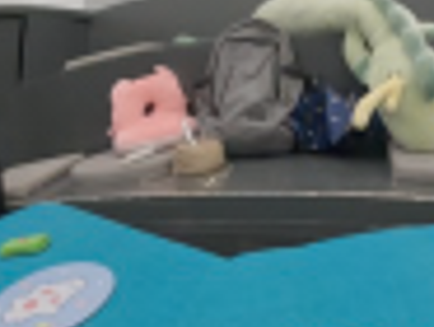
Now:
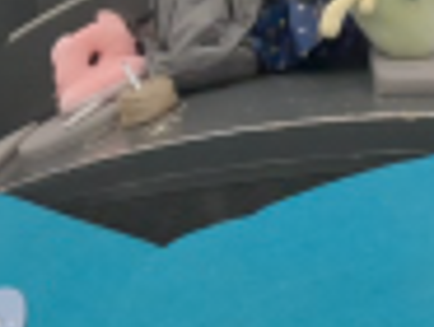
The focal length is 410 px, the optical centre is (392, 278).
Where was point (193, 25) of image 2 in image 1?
[243, 99]
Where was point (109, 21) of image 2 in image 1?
[165, 77]
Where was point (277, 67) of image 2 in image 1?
[311, 148]
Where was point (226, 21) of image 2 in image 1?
[272, 100]
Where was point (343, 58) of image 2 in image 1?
[366, 147]
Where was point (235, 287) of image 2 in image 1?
[289, 280]
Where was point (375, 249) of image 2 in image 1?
[385, 271]
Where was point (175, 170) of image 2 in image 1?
[223, 217]
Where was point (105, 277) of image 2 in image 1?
[183, 267]
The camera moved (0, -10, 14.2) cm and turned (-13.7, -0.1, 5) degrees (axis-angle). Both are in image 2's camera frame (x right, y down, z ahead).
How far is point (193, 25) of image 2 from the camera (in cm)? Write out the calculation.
Same point in image 1: (243, 99)
Lens distortion: too large to triangulate
Depth by eye ~ 77.8 cm
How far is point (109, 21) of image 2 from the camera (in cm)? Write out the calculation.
Same point in image 1: (165, 77)
Lens distortion: too large to triangulate
Depth by eye ~ 79.0 cm
